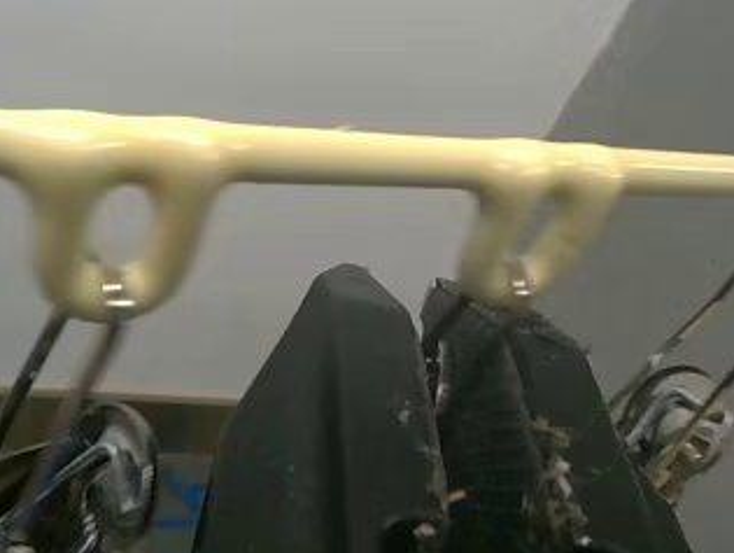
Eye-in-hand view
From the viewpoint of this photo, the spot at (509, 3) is 28 inches away.
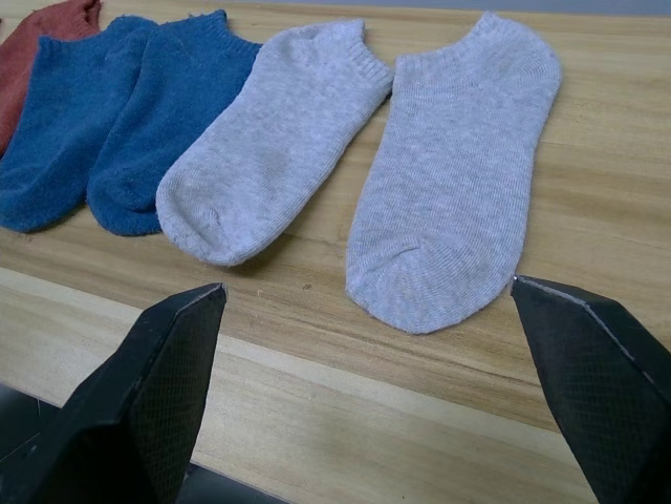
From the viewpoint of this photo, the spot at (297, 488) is 6 inches away.
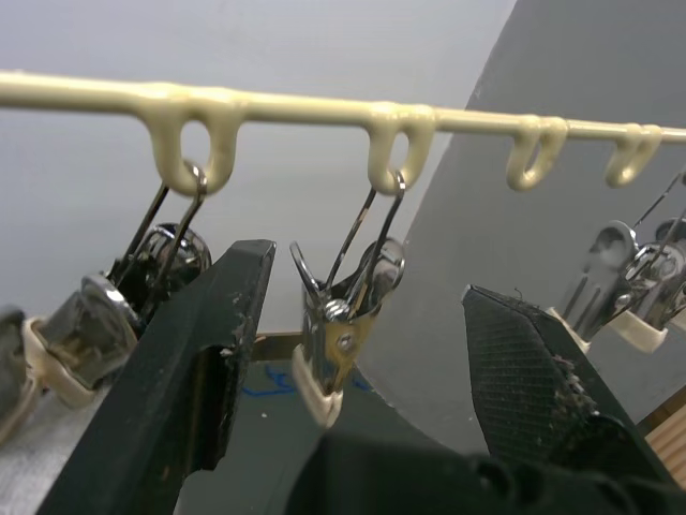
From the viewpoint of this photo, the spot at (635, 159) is 5 inches away.
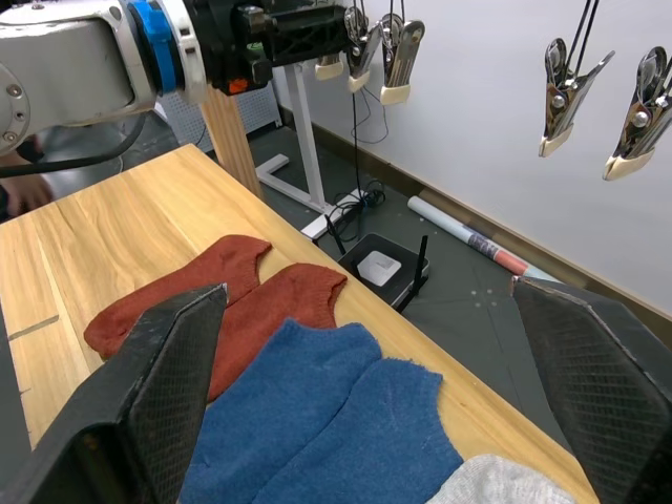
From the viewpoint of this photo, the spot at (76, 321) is 16 inches away.
